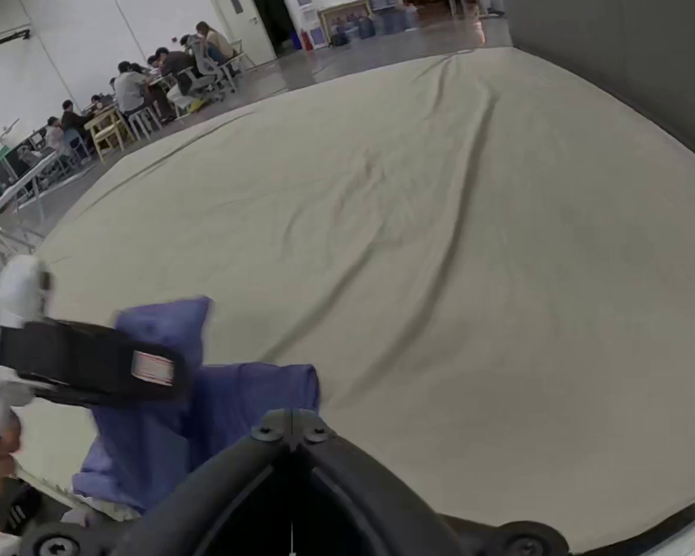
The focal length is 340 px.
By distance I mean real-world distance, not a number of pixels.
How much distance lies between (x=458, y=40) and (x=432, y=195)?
15.371 feet

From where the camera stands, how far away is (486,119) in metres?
0.65

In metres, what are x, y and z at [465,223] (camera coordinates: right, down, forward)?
(0.162, -0.072, 0.442)

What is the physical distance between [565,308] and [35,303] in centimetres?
47.3

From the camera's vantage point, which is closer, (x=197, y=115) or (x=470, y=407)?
(x=470, y=407)

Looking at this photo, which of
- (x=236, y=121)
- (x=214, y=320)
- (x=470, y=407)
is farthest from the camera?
(x=236, y=121)

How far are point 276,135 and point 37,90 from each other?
973.7 cm

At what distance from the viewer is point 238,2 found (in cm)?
493.9

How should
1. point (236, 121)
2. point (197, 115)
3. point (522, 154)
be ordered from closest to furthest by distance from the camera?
point (522, 154) → point (236, 121) → point (197, 115)

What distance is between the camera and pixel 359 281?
418 millimetres

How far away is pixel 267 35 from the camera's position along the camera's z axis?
555.4 centimetres

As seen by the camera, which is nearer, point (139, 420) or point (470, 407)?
point (139, 420)

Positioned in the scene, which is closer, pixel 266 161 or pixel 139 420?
pixel 139 420

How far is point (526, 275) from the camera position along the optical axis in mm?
357

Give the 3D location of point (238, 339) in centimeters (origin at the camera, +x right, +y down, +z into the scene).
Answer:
(-13.3, 7.7, 39.9)

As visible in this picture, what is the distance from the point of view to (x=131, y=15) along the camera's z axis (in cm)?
460.8

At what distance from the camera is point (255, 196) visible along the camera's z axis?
2.148 feet

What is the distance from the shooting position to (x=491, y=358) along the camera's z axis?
30.4cm

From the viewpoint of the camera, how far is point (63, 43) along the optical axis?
4.58 m

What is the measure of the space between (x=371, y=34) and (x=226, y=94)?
2.83 m

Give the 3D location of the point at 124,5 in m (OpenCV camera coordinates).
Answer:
(-4.395, -5.789, 4.409)

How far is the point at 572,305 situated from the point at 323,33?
6.73 m

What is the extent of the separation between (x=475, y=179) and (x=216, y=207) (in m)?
0.51
